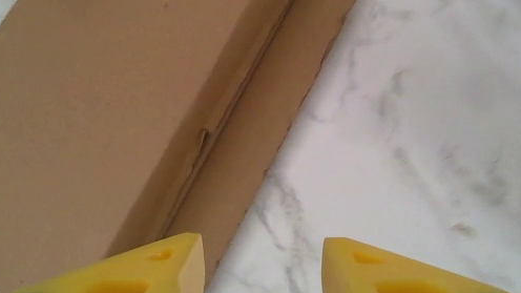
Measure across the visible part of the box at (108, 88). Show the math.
True span ≈ 16.6 cm
Opposite edges: (6, 18), (204, 154)
Span in the image = sqrt((204 - 6)^2 + (154 - 18)^2) = 240 px
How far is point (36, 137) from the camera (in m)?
0.253
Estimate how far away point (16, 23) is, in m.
0.280
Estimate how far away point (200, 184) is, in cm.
28.1
